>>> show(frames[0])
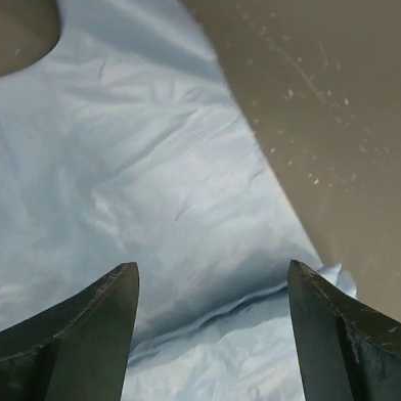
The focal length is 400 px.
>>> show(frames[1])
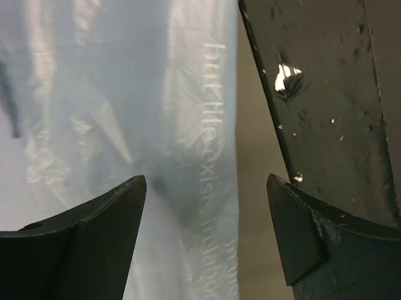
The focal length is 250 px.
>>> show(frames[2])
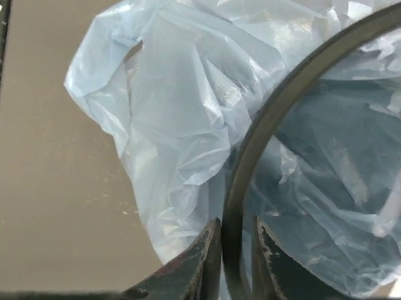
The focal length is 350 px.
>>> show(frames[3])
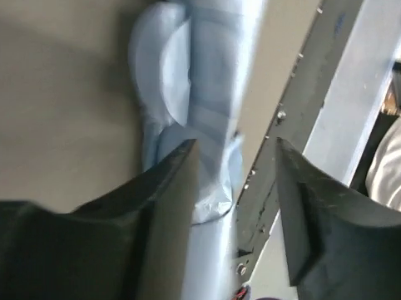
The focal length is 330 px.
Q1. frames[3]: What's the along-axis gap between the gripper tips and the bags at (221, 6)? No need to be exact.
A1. 6 cm in the pointing direction.

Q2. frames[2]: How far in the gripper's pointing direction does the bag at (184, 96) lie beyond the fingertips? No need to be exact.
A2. About 5 cm, forward only.

